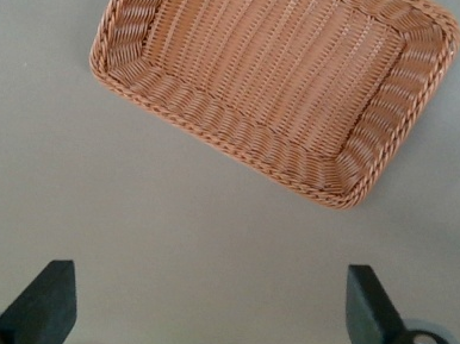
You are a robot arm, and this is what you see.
Tell me the sideways offset of the basket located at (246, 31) relative to the end effector. Answer: For the basket: 1.6 cm right.
In the wrist-mounted camera's frame, is an up or a down shift needed to point at the basket? Answer: Up, toward the basket.
How much reach is still needed along the approach axis to get level with the basket? Answer: Estimated 38.9 cm.
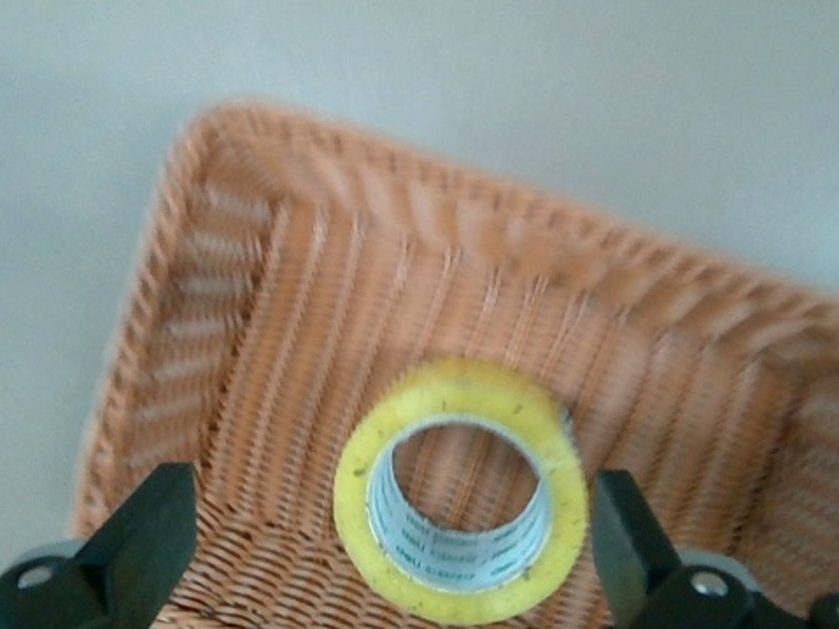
Tell me the sideways offset of the basket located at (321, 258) relative to the end effector. Answer: For the basket: 5.0 cm left.
In the wrist-mounted camera's frame, is an up or a down shift needed to point at the basket? Answer: Up, toward the basket.
How much reach is still needed along the approach axis to get level with the yellowish tape roll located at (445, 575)? Answer: Estimated 14.2 cm.
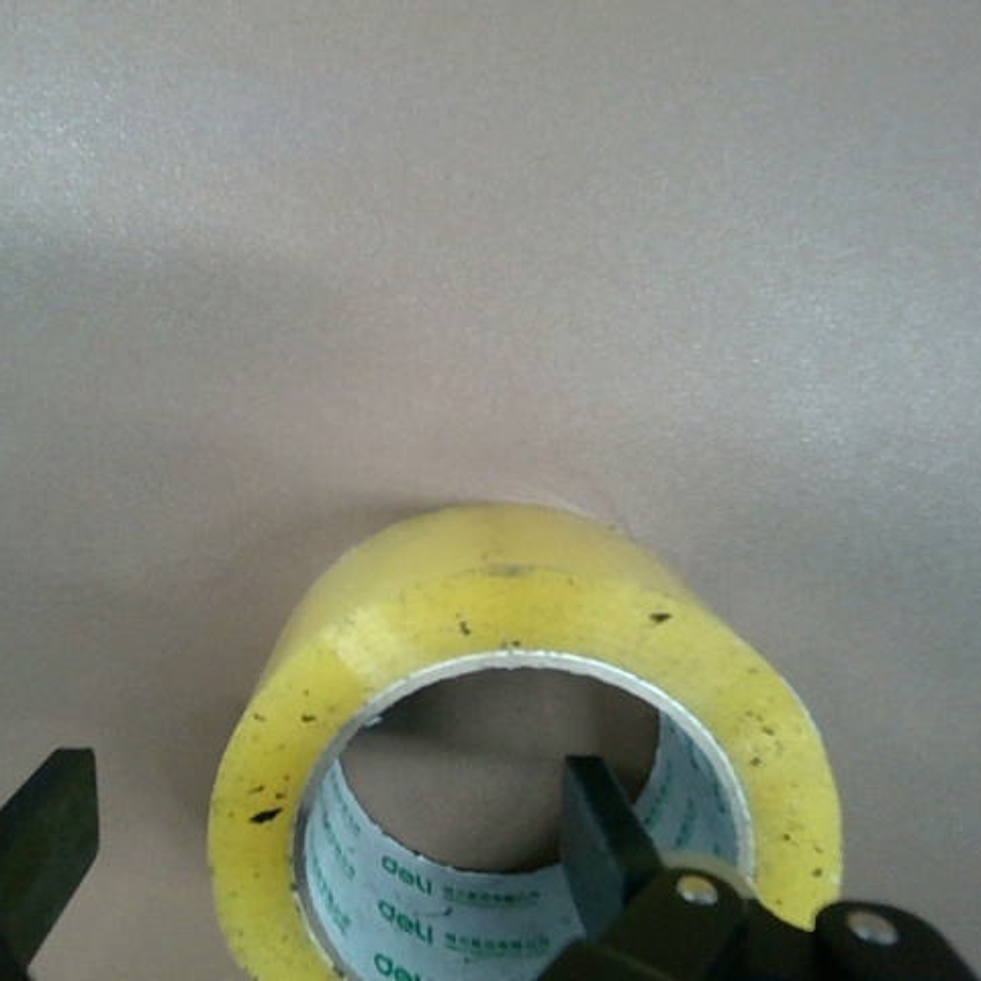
Tell me the sideways offset of the tape relative to the end effector. Answer: For the tape: 2.7 cm right.
In the wrist-mounted camera's frame, is an up or a down shift needed to point at the tape? Answer: Up, toward the tape.
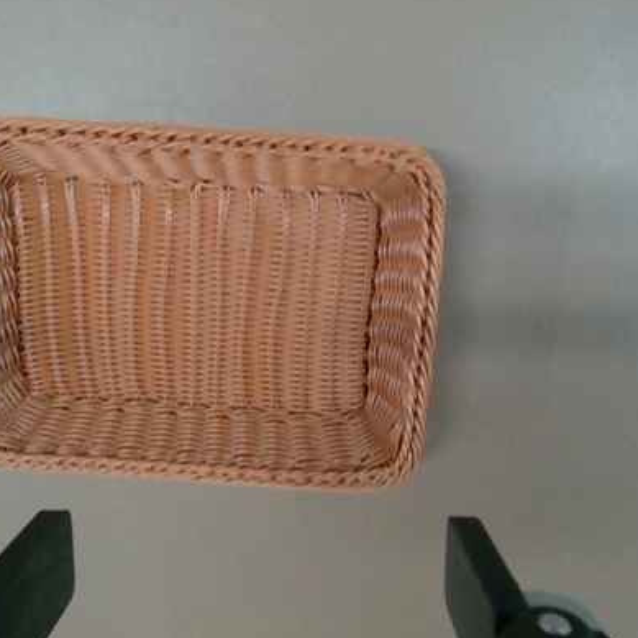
Tell me the sideways offset of the basket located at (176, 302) relative to the end effector. Answer: For the basket: 8.6 cm left.
In the wrist-mounted camera's frame, is an up or a down shift needed to point at the basket? Answer: Up, toward the basket.
